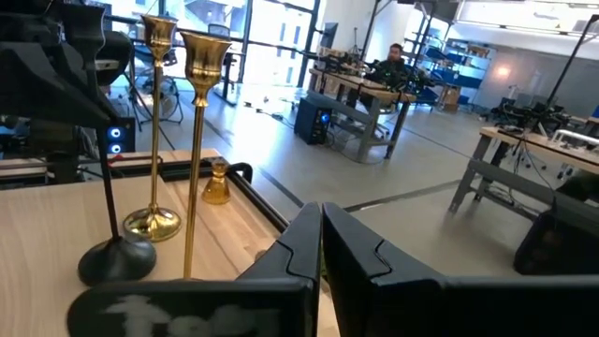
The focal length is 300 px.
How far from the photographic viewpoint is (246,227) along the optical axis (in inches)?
25.95

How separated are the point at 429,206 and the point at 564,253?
1.055 metres

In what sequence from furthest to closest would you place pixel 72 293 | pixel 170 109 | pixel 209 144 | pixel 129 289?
pixel 170 109
pixel 209 144
pixel 72 293
pixel 129 289

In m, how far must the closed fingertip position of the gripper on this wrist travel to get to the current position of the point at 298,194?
2.526

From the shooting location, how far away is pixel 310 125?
3.746 meters

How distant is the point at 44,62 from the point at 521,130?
311.5cm

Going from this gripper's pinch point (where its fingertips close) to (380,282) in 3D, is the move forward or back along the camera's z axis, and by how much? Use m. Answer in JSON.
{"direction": "back", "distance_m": 0.051}

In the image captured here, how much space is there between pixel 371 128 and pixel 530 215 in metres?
1.689

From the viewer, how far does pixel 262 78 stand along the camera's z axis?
5.262 metres

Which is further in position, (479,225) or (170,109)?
(170,109)

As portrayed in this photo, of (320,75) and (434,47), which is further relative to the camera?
(434,47)

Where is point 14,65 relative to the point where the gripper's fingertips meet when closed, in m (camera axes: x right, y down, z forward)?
(-0.212, -0.090, 0.105)

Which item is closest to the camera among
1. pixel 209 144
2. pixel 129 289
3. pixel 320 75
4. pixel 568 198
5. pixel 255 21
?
pixel 129 289

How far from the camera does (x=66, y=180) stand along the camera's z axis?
634 millimetres

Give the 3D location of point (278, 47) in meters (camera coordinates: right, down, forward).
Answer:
(-0.328, -1.967, 5.033)

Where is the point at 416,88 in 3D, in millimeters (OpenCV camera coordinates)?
(1409, -929, 3630)

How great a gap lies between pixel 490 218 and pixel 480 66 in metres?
3.268

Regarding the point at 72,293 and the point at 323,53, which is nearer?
the point at 72,293

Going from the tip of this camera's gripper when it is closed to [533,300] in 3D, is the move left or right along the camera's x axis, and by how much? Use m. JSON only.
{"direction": "right", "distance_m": 0.017}

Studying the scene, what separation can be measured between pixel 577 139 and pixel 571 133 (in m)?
0.067

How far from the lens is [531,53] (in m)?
4.548

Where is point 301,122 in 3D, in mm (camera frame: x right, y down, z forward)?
(46, -562, 3906)

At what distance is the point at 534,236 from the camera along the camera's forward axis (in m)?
2.116

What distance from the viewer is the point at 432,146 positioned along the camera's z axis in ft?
15.785

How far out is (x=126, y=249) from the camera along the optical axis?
0.298m

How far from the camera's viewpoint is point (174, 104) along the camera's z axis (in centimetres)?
354.0

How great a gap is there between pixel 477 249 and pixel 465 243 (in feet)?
0.301
